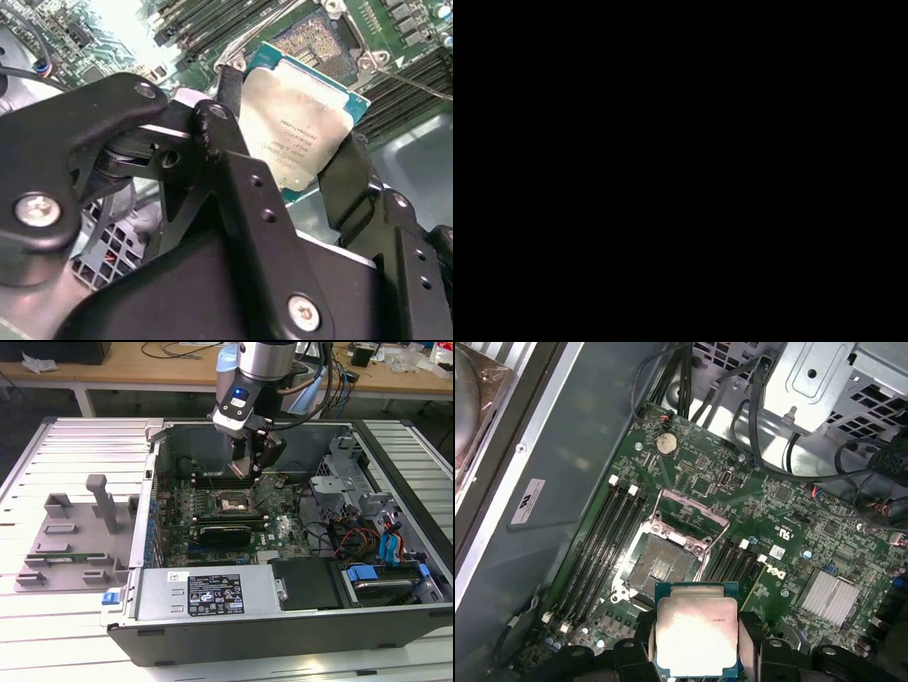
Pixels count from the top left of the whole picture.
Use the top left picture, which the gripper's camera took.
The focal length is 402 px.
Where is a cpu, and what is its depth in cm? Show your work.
Position in the image: (296, 126)
Edge pixels: (243, 86), (333, 155)
Apparent span = sqrt((333 - 243)^2 + (155 - 86)^2) = 113 px
Physical span ≈ 4.2 cm
Depth = focal length * physical span / apparent span = 402 * 4.2 / 113 = 14.9 cm
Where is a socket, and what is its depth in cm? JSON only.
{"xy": [318, 36], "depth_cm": 26.2}
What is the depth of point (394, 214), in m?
0.11
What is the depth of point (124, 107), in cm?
9.3
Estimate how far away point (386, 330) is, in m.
0.07
